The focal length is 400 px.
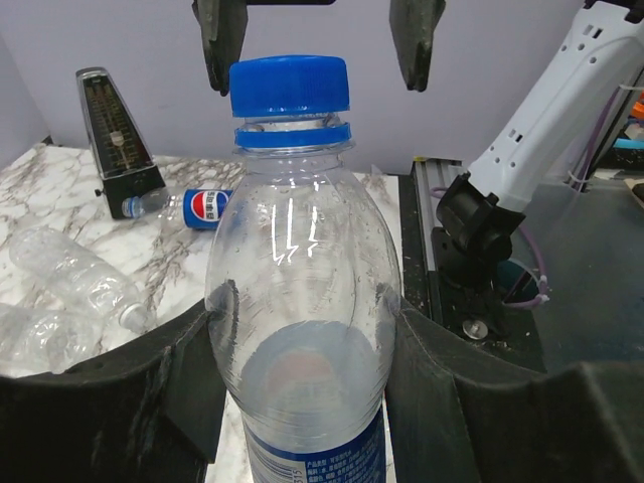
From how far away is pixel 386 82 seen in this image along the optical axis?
2.165 ft

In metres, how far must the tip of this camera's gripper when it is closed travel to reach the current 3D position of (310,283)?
0.06

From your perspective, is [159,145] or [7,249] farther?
[159,145]

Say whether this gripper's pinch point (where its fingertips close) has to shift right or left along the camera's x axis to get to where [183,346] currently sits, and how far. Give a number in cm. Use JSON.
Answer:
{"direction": "left", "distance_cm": 2.6}

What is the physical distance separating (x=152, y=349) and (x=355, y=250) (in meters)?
0.05

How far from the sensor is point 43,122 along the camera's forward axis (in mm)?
787

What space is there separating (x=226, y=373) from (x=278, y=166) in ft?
0.18

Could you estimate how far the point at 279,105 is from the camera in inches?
3.41

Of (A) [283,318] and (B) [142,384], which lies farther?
(A) [283,318]

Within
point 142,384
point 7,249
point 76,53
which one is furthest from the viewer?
point 76,53

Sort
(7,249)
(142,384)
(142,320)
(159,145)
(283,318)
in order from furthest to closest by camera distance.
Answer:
(159,145)
(7,249)
(142,320)
(283,318)
(142,384)

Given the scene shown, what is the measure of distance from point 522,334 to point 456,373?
0.47 metres

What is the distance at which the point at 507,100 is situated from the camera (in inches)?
25.98

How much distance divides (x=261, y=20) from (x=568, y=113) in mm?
473

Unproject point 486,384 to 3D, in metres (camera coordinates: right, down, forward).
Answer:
(0.023, 0.020, 0.057)

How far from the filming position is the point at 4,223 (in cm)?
59.2

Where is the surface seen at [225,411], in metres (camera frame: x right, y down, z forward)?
(-0.100, 0.167, 0.398)

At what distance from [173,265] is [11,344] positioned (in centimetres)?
19.5

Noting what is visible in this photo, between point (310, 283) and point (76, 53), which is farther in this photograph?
point (76, 53)

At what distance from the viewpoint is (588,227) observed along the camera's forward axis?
63.1 centimetres

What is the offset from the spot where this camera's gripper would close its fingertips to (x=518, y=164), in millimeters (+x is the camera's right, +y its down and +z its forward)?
(202, -101, 246)

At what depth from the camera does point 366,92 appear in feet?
2.21

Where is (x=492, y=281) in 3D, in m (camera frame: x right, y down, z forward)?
(0.223, 0.046, 0.522)

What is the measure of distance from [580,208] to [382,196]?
33.8 cm

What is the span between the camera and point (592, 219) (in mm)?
647

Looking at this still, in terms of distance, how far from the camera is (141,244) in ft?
1.87

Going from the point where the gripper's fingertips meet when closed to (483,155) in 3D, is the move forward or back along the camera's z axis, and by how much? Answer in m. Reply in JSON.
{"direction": "forward", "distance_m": 0.282}
